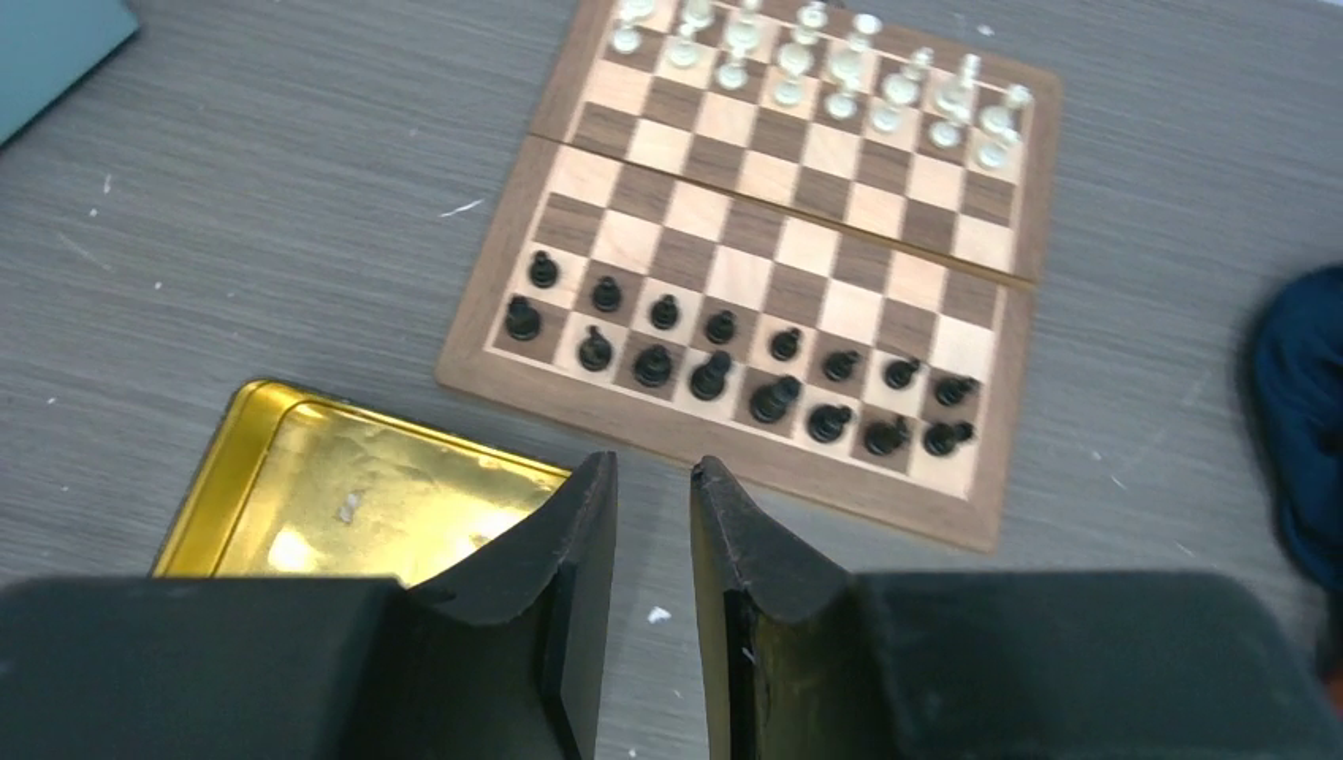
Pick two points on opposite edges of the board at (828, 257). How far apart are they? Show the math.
Real size ≈ 28.6 cm
Edge pixels: (516, 166), (1031, 317)
Apparent size = √((1031 - 516)² + (317 - 166)²) = 537 px
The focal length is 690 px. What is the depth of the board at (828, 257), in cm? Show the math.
Distance = focal length · real size / apparent size = 690 · 28.6 / 537 = 36.7 cm
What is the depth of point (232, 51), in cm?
38.9
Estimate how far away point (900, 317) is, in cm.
35.9
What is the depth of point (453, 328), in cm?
33.5
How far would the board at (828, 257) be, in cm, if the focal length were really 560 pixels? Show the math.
Distance = focal length · real size / apparent size = 560 · 28.6 / 537 = 29.8 cm
